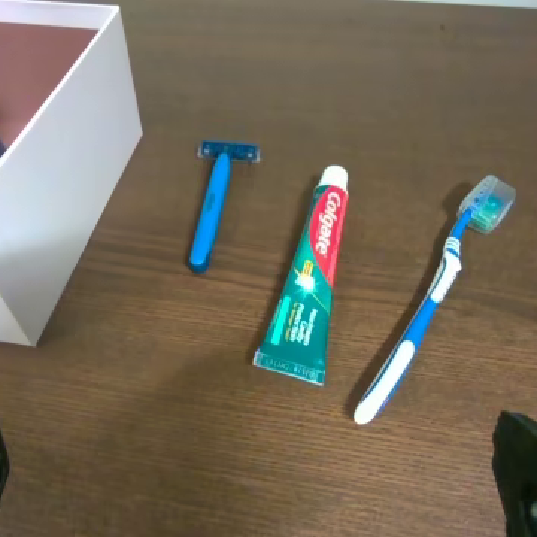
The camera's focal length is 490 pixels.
Query: Should a rope on the toothbrush near (485, 206) be pulled rightwards to centre it in the frame?
Result: No.
Query: Shifting the toothbrush near (485, 206) which way, right or left in the camera view, would widen the horizontal gap between it and the blue razor near (227, 151)?
Result: Right.
